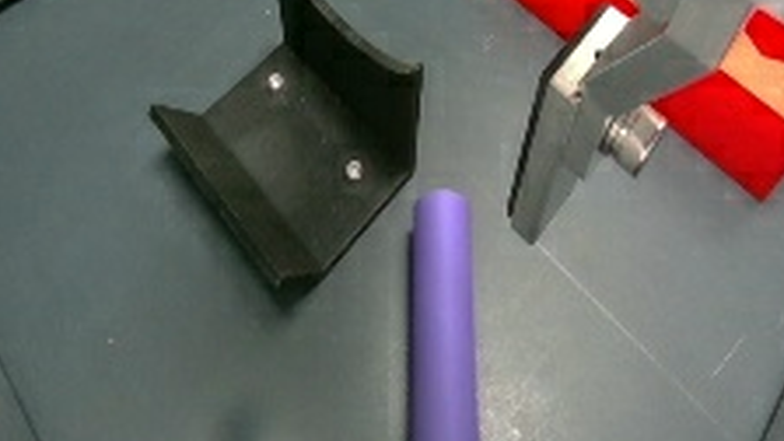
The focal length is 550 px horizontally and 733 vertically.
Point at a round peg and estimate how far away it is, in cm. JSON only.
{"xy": [449, 411], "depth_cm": 24.9}
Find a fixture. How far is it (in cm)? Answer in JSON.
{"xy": [299, 159], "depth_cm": 34.0}
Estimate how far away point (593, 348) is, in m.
0.296
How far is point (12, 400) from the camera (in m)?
0.272
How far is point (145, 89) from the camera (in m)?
0.373
